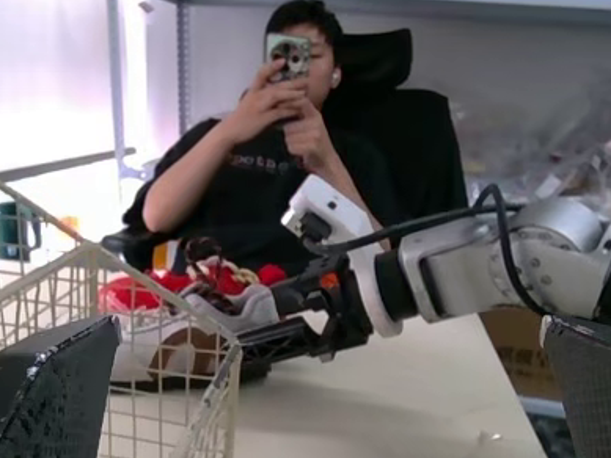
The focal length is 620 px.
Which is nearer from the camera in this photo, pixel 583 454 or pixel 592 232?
pixel 583 454

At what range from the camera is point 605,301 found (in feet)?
1.082

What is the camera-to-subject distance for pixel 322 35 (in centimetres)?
130.9

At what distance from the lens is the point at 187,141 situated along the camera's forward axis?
1.312 m

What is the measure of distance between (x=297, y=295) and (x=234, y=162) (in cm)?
82.2

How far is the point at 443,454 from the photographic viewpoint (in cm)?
37.7

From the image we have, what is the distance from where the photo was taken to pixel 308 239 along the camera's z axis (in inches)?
15.54

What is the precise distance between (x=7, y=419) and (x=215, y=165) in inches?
42.70

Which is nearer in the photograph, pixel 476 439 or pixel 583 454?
pixel 583 454

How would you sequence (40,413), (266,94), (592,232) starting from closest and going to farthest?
(40,413) < (592,232) < (266,94)

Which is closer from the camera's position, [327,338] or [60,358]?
[60,358]

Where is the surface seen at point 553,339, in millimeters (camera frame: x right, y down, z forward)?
(42, 19, 104)

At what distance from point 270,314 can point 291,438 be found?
85 mm

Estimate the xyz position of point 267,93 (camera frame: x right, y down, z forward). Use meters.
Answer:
(-0.064, -0.227, 1.056)

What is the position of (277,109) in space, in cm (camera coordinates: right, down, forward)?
(-4.9, -20.2, 106.1)

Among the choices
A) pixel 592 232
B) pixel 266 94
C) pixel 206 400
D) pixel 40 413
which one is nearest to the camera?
pixel 40 413

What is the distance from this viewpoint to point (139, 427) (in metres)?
0.364

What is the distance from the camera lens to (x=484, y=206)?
1.230 feet

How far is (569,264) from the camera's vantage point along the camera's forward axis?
0.336 metres

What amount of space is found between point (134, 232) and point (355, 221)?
85.9 cm

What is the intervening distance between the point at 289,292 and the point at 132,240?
2.532 feet

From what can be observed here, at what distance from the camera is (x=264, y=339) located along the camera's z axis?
0.404 m

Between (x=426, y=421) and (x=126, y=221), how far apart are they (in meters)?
0.925
